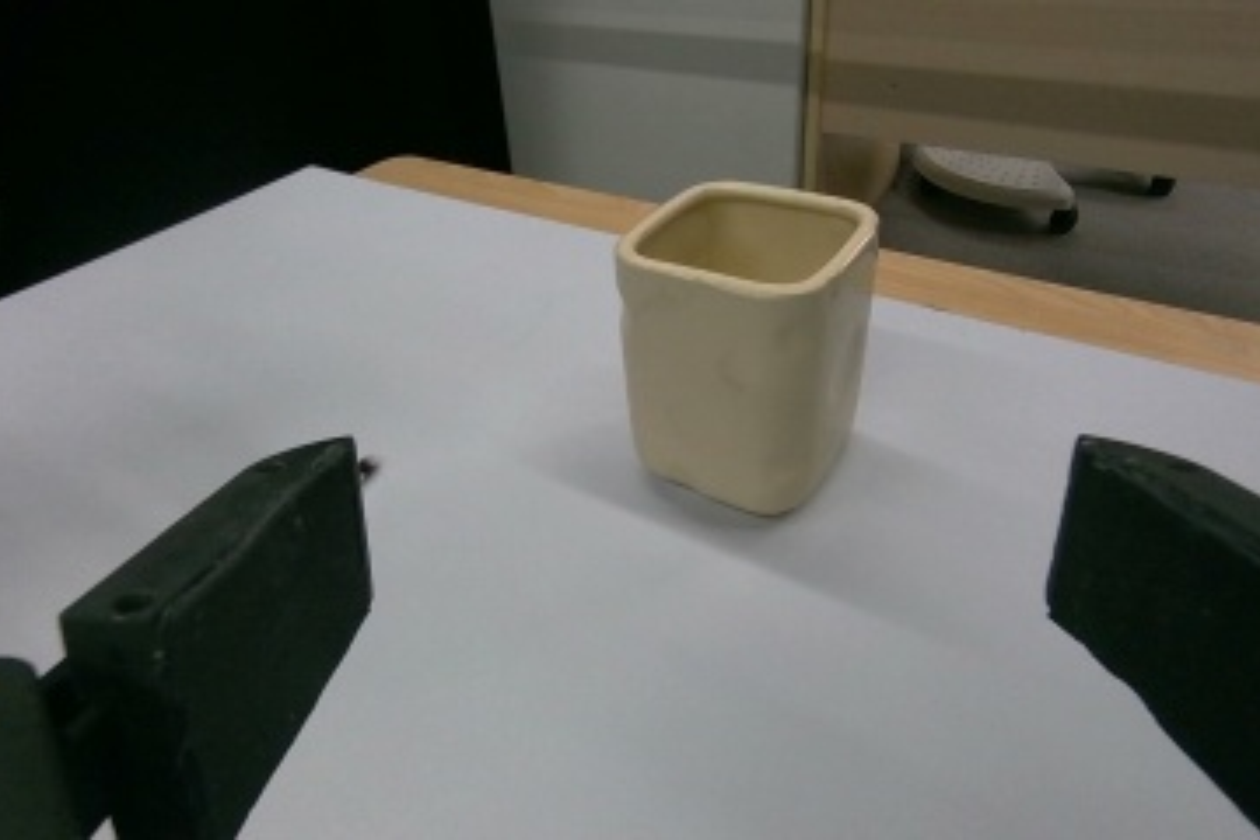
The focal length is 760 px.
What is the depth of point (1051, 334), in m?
0.430
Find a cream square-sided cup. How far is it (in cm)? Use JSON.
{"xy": [747, 379], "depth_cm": 26.4}
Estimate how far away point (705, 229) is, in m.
0.318
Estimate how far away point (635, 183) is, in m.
1.787
